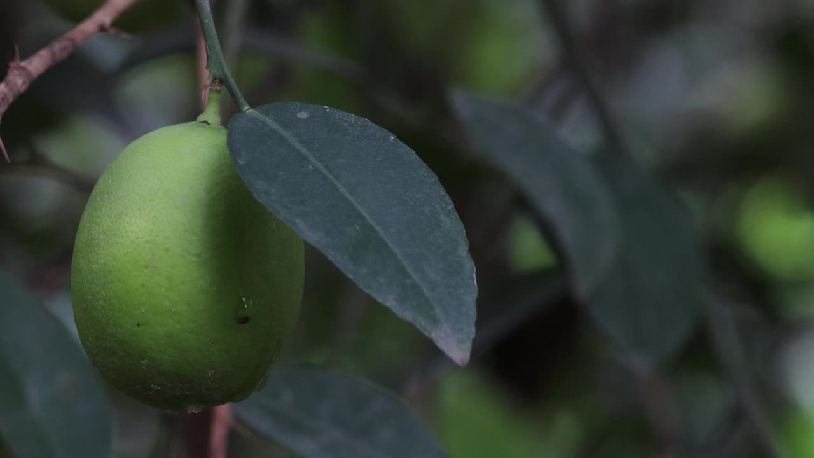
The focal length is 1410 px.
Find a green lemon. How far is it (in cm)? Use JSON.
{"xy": [183, 274], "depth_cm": 26.1}
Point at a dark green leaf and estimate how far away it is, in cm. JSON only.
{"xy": [363, 210], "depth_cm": 25.1}
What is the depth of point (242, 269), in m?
0.26
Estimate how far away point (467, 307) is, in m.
0.25
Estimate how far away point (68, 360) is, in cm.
37.3
